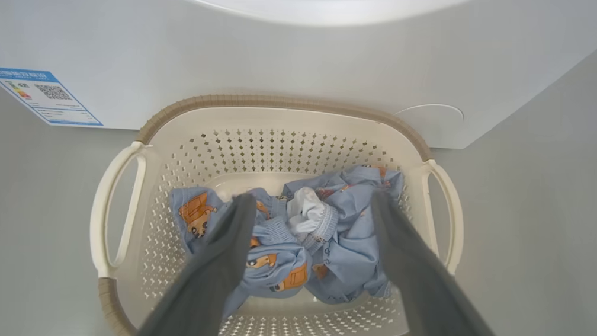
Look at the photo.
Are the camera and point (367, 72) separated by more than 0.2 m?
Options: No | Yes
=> Yes
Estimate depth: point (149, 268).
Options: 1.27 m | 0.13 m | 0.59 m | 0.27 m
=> 0.27 m
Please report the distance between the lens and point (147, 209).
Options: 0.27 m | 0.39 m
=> 0.27 m
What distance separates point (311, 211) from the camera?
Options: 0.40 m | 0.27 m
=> 0.27 m
